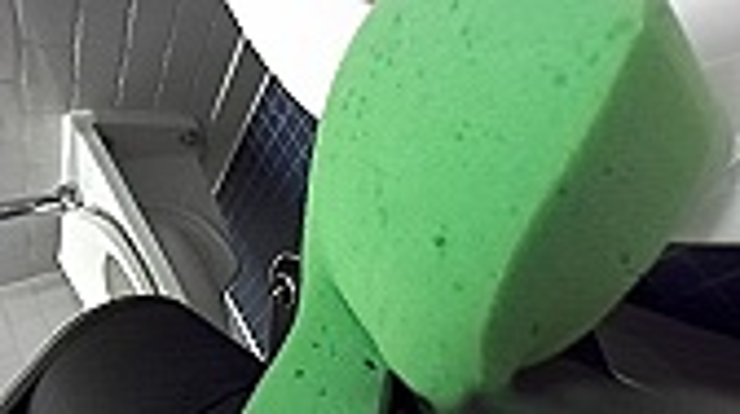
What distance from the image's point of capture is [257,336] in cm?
139.2

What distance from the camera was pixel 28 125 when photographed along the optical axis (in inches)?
30.29

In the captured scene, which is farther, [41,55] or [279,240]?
[279,240]

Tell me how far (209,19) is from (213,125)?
0.330 m

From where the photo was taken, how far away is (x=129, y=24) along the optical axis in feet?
2.366

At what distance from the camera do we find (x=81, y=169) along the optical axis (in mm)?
831

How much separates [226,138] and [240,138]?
4.5 cm

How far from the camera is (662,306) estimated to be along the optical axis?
0.527 m

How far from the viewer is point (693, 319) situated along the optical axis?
0.509 m

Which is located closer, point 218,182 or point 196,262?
point 196,262

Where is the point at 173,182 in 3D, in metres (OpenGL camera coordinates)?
(-0.483, 0.072, -1.000)

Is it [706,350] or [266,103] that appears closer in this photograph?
[706,350]

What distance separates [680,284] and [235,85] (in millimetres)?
998

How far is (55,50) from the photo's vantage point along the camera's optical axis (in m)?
0.683

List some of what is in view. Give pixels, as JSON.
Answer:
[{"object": "sponge", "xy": [486, 187]}]

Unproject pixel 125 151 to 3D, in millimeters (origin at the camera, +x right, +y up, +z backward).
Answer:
(-562, 141, -921)

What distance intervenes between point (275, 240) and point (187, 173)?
1.037 feet

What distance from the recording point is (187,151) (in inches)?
41.10
